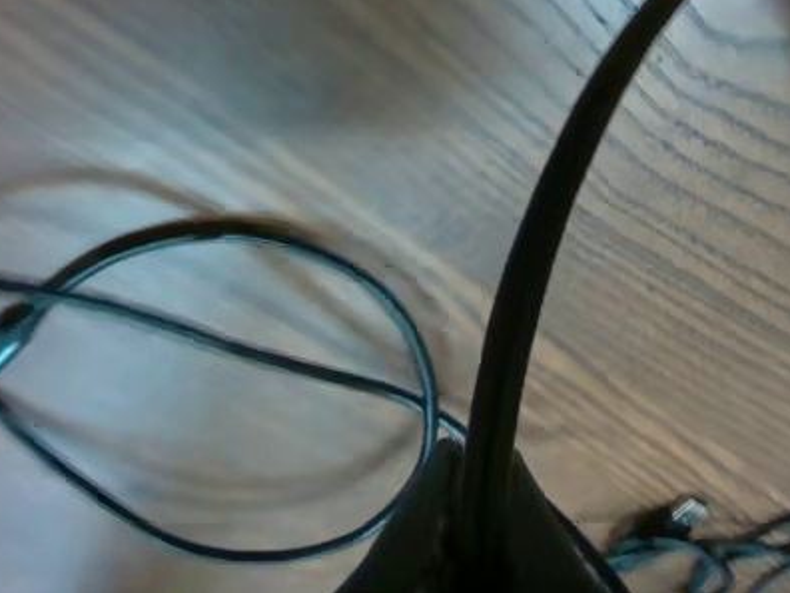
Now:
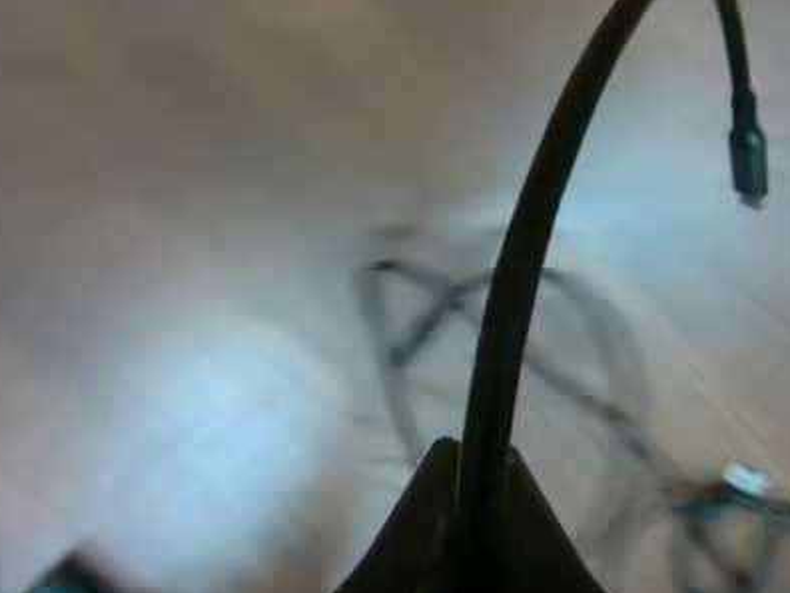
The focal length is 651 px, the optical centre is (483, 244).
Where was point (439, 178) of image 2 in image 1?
[107, 174]
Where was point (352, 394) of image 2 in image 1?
[103, 468]
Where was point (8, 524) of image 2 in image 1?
out of view
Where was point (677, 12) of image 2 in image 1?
out of view
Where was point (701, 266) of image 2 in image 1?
[622, 271]
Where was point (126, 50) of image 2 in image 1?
out of view
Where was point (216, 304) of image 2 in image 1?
out of view
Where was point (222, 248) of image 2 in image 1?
out of view
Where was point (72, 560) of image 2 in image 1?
out of view
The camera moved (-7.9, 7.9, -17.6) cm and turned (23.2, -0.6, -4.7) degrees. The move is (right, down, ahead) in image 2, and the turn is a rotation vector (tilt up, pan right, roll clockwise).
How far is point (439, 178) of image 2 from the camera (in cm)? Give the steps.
Same point in image 1: (107, 174)
Lens distortion: small
Corrected for the turn = (107, 174) rotated by (-23.2, 0.6, 4.7) degrees = (101, 411)
Disparity in x = 101 - 439 = -338 px
Pixels from centre = 101 - 483 = -382 px
Depth = (focal length * move right - pixels from centre * move ahead) / disparity = (651 * (-7.9) - (-382) * (-17.6)) / (-338) = (-5142.9 - 6723.2) / (-338) = -11866.1 / (-338) = 35.1 cm
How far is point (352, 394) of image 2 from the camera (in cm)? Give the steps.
Same point in image 1: (103, 468)
Lens distortion: small
Corrected for the turn = (103, 468) rotated by (-23.2, 0.6, 4.7) degrees = (-19, 785)
Disparity in y = 785 - 394 = 391 px
Pixels from centre = 785 - 244 = 541 px
Depth = (focal length * move down - pixels from centre * move ahead) / disparity = (651 * 7.9 - 541 * (-17.6)) / 391 = (5142.9 - (-9521.6)) / 391 = 14664.5 / 391 = 37.5 cm
